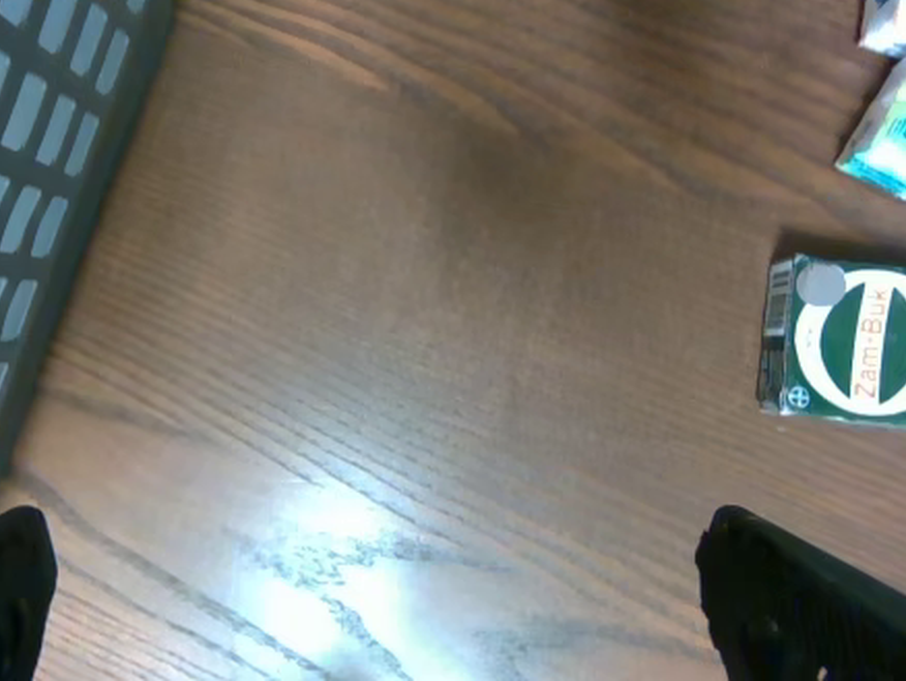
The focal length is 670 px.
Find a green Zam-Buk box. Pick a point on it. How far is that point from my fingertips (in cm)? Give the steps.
Where the fingertips would meet: at (361, 548), depth ≈ 9.5 cm
Green Zam-Buk box: at (863, 319), depth ≈ 25.6 cm
Ahead = object depth - fingertip depth = 25.6 - 9.5 = 16.1 cm
Right of the fingertips ≈ 19.2 cm
Down from the fingertips ≈ -3.0 cm
Total distance = √(ahead² + right² + down²) = √(16.1² + 19.2² + (-3.0)²) = 25.2 cm
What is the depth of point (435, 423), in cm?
30.0
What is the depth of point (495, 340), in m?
0.30
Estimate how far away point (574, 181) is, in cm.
29.7
